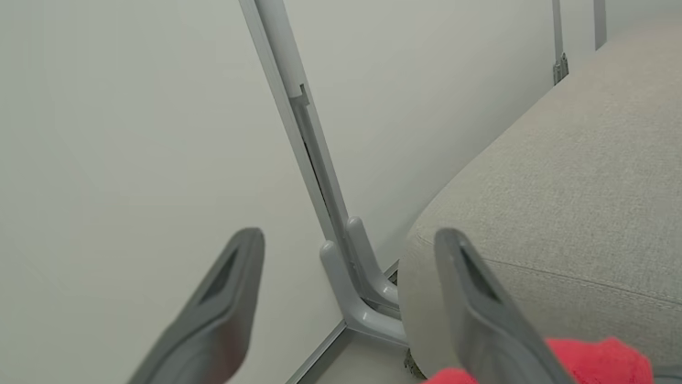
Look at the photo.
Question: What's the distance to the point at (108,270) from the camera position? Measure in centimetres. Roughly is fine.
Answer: 52

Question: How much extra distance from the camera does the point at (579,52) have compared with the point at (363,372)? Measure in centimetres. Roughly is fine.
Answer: 63

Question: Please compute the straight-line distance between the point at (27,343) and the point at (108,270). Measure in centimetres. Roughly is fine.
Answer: 11

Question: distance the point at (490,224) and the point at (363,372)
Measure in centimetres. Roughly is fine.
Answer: 45

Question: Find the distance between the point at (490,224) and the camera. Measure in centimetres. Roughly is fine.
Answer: 49

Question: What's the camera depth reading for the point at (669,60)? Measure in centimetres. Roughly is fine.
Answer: 71

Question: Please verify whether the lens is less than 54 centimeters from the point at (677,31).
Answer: No.

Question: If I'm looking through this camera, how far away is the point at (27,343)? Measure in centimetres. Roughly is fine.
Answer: 47

